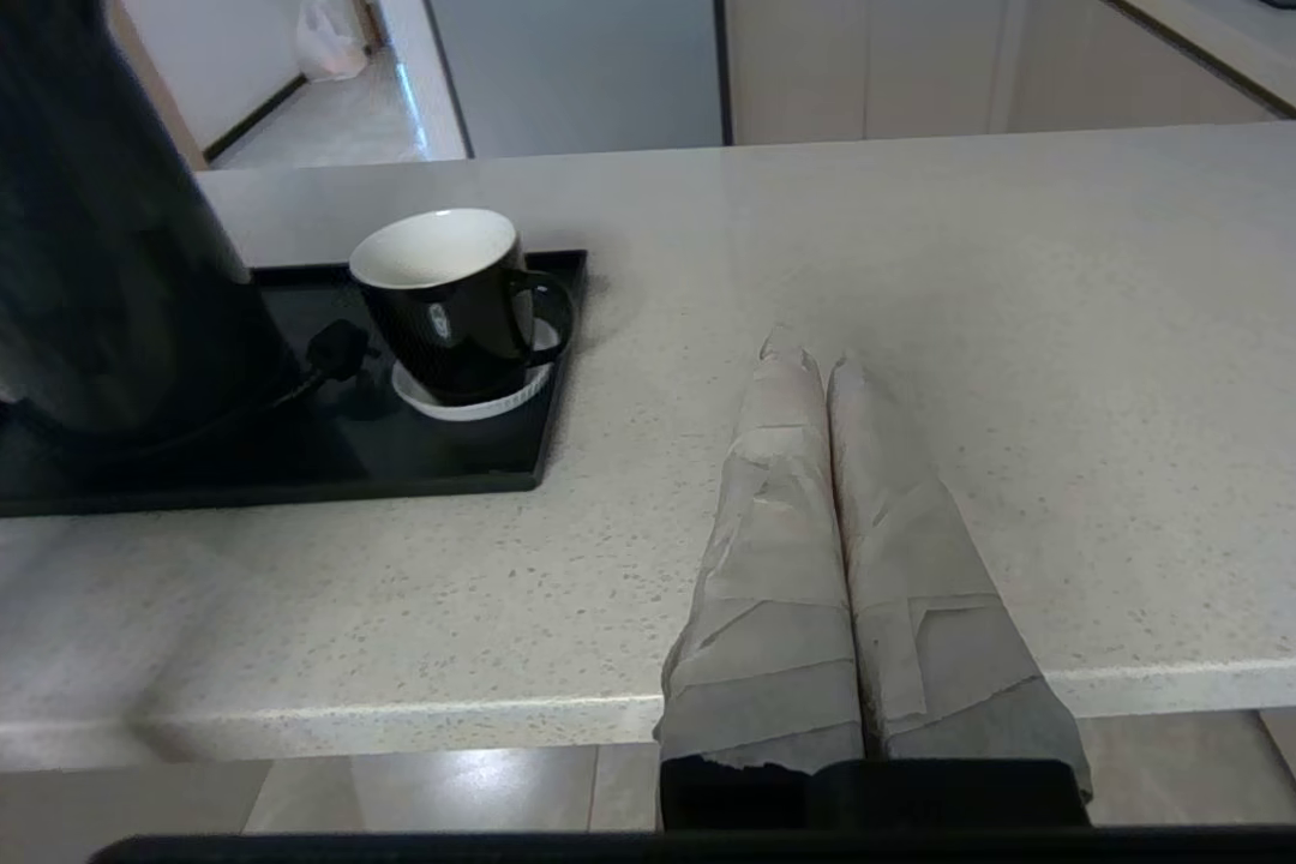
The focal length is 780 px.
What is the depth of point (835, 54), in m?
1.697
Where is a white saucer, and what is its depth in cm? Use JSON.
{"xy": [414, 394], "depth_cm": 44.9}
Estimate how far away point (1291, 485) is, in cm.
39.4
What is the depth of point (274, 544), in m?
0.379
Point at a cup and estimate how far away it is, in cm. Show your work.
Position in the image: (436, 268)
Edge pixels: (393, 353), (520, 250)
Span in pixels = sqrt((520 - 393)^2 + (353 - 250)^2) = 164 px
Real span ≈ 9.1 cm
Distance from the camera = focal length * real span / span in pixels = 780 * 9.1 / 164 = 43.3 cm
